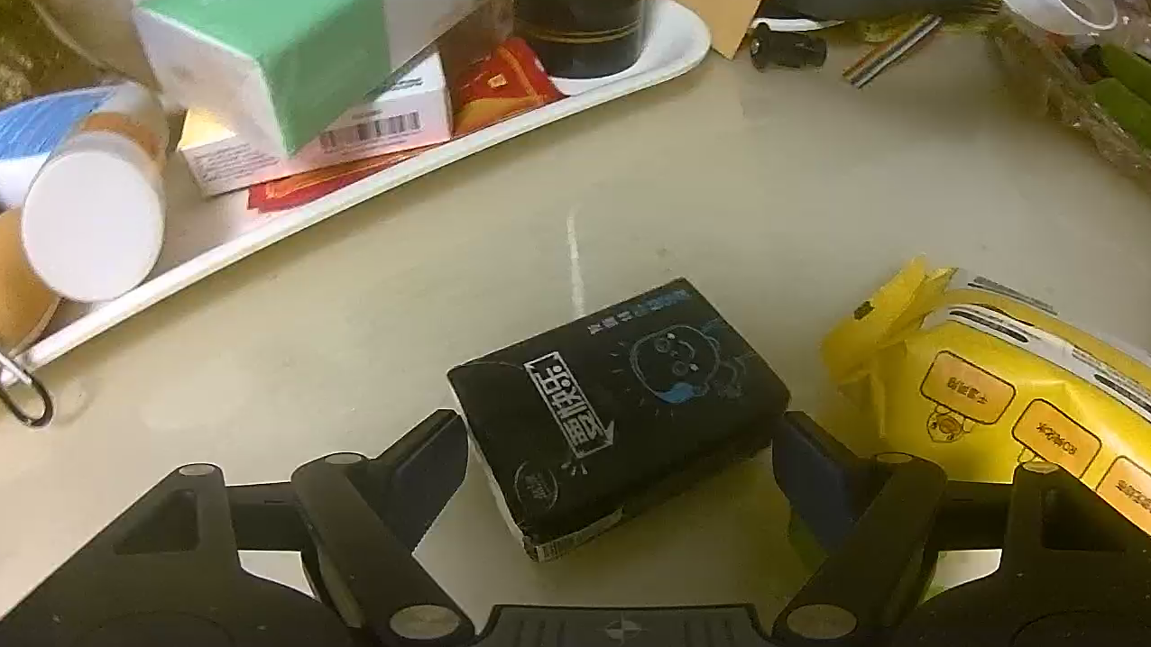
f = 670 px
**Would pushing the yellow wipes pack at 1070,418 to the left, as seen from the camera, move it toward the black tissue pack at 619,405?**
Yes.

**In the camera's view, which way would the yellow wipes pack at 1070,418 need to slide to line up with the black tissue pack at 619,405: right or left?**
Left.

